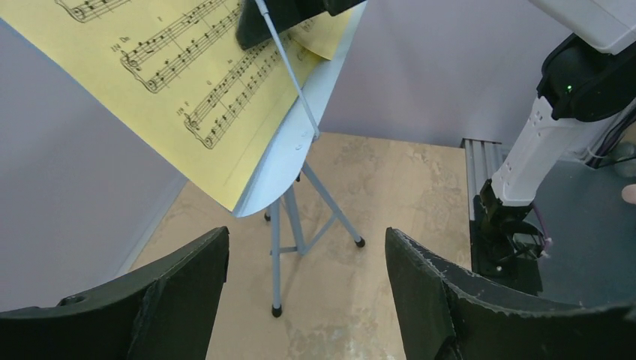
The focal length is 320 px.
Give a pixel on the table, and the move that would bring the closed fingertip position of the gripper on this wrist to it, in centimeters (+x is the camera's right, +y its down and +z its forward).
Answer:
(390,195), offset (17.0, 0.6, 63.1)

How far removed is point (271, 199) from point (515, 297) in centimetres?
13.8

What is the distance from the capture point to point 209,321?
12.1 centimetres

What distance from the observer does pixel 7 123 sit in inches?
18.71

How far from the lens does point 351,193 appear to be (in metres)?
0.788

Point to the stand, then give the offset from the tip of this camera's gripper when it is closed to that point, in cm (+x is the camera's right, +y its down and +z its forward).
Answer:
[276,247], offset (-6.7, 8.0, 36.7)

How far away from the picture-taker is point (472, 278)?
88mm

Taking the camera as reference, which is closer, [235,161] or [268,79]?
[235,161]

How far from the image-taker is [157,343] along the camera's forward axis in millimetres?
82

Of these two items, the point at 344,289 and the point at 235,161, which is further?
the point at 344,289

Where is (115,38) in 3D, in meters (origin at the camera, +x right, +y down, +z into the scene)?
(-0.105, -0.073, 0.161)

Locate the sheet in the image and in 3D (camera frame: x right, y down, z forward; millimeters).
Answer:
(150,67), at (-94, -62, 173)

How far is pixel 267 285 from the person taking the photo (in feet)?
2.129

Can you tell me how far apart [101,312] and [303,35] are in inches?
11.01

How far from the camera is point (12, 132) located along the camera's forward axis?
0.482 meters

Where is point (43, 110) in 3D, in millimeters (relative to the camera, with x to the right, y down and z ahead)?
(-456, -117, 518)

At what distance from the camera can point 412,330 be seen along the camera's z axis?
10.5cm

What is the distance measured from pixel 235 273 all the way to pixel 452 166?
588 mm

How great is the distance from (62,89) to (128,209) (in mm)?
276

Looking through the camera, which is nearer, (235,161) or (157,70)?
(157,70)
